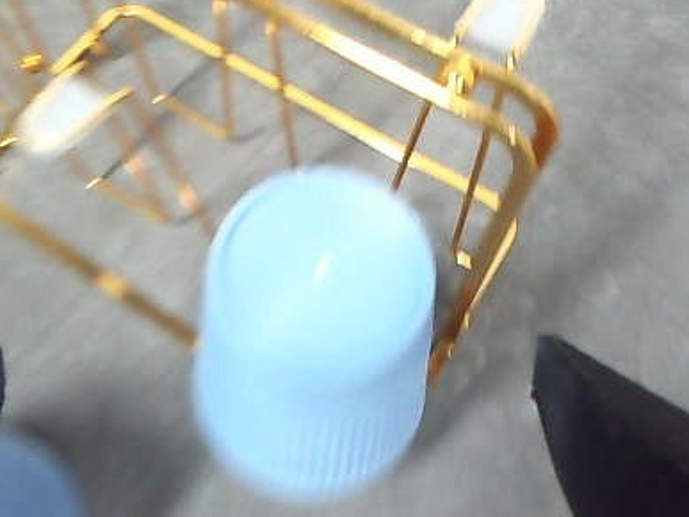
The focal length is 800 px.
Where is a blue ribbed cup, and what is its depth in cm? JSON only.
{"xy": [319, 286], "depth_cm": 19.2}
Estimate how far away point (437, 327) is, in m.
0.33
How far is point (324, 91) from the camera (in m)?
0.39
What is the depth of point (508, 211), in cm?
21.3
